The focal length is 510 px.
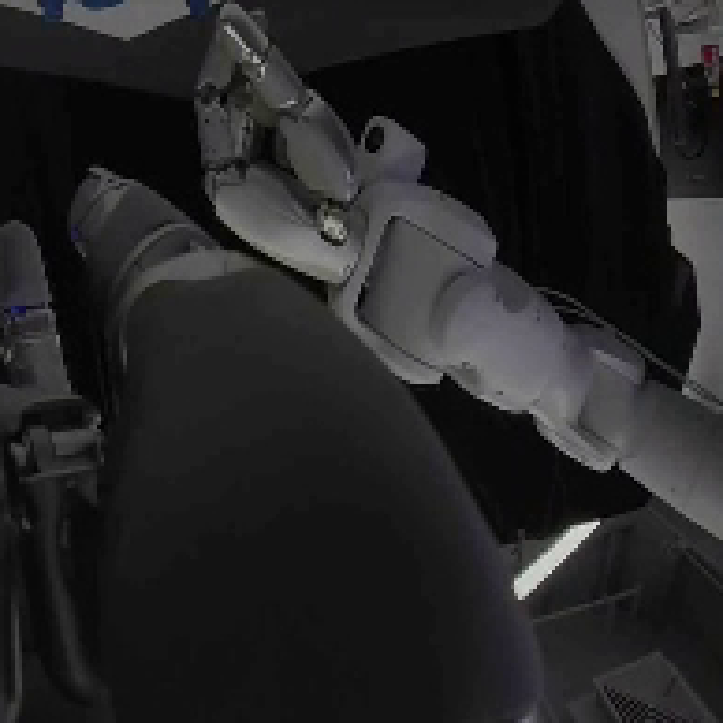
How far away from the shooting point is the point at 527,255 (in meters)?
1.387

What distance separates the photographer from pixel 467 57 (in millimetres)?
1212

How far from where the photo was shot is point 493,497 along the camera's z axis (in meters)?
1.411

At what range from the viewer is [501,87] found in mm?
1265

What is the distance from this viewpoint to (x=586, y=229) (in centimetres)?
139.0

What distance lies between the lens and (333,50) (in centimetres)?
66.7

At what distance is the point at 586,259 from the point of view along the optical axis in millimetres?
1411

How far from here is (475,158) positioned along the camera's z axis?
1268 mm

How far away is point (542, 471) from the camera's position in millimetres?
1468
